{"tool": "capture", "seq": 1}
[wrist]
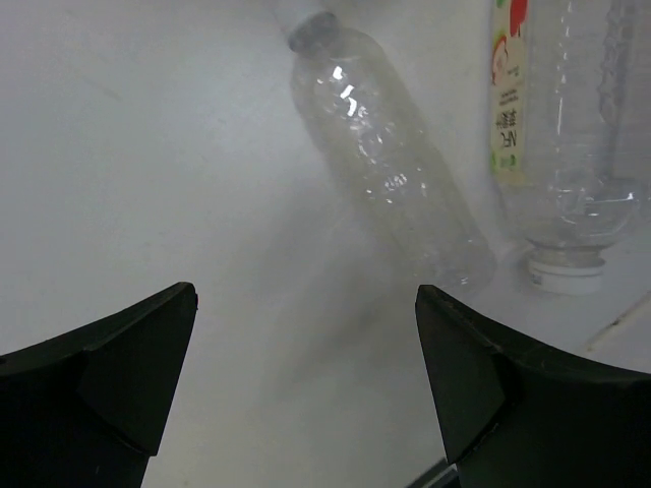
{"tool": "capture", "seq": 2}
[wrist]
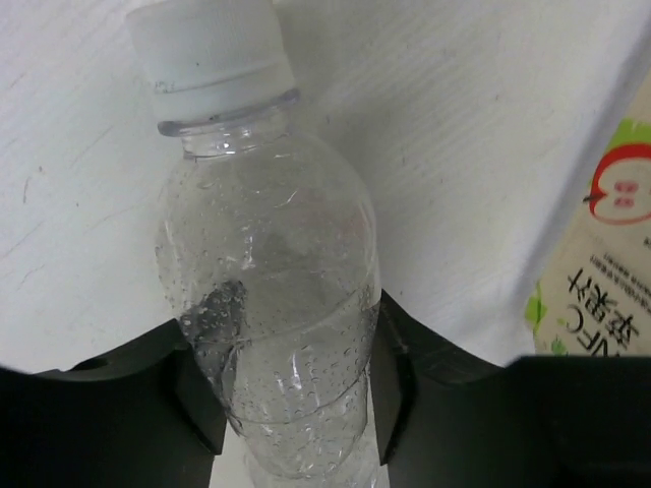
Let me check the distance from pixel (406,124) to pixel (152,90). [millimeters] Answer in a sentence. Between pixel (406,124) and pixel (152,90), the distance is 79 mm.
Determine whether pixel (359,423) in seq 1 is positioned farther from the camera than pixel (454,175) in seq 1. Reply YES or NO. YES
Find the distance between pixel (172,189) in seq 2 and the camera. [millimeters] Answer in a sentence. From the lens, pixel (172,189) in seq 2 is about 129 mm away.
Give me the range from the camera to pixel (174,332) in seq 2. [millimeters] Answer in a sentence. From where the picture was taken, pixel (174,332) in seq 2 is about 96 mm away.
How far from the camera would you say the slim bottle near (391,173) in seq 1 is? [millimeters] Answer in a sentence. The camera is separated from the slim bottle near (391,173) in seq 1 by 273 mm.
